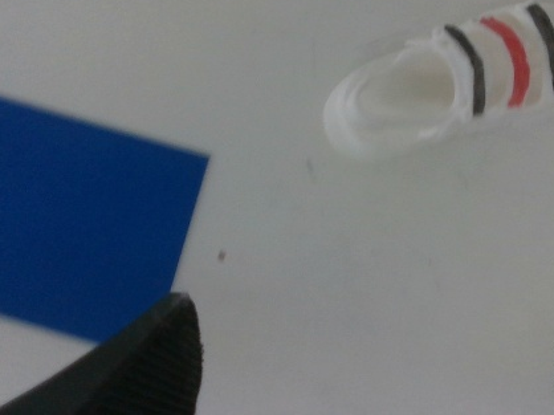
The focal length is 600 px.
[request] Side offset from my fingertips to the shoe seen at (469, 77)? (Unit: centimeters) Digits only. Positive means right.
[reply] 4.2
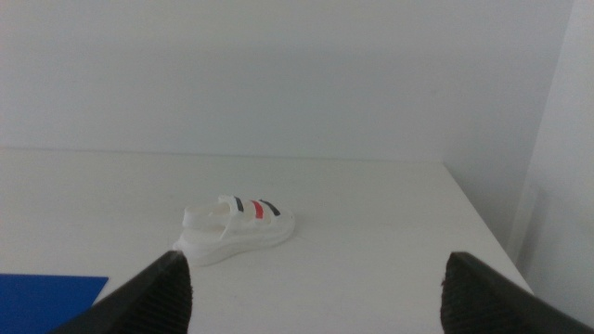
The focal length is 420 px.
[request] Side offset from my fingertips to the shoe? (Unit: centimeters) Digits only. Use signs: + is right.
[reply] -6.4
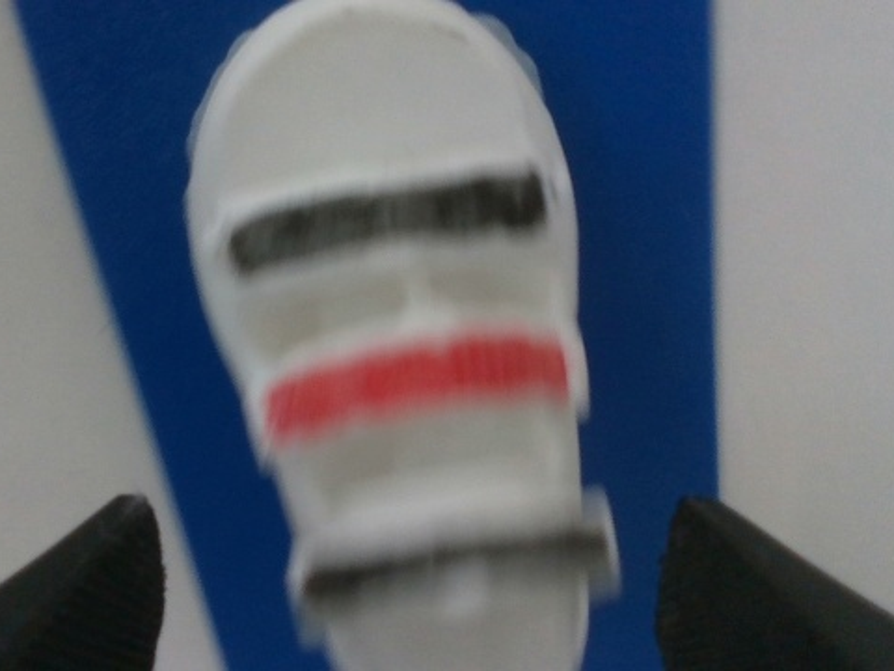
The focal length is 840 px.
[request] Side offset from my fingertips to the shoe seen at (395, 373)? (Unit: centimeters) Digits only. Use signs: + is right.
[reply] -0.2
